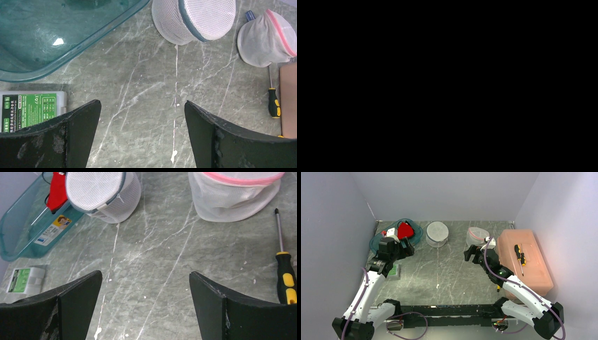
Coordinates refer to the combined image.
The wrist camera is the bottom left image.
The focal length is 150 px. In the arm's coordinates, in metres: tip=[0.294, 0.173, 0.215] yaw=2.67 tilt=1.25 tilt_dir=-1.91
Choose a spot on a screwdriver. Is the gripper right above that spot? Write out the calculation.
Screwdriver: at (285, 277)
Where the gripper would land: (186, 294)
Offset right in the picture ≈ 0.171 m
Offset up in the picture ≈ 0.017 m
Picture right, in the arm's axes = (cos(yaw), sin(yaw)) = (cos(2.67), sin(2.67)) = (-0.891, 0.454)
Picture up, in the arm's axes = (-sin(yaw), cos(yaw)) = (-0.454, -0.891)
Move = offset right × picture right + offset up × picture up = 0.171 × (-0.891, 0.454) + 0.017 × (-0.454, -0.891) = (-0.160, 0.062) m
New position = tip + move = (0.294, 0.173) + (-0.160, 0.062) = (0.134, 0.235) m
Distance to move = √((-0.160)² + 0.062²) = 0.172 m
Lined up (within 0.02 m)? 0.172 ≥ 0.02, so no
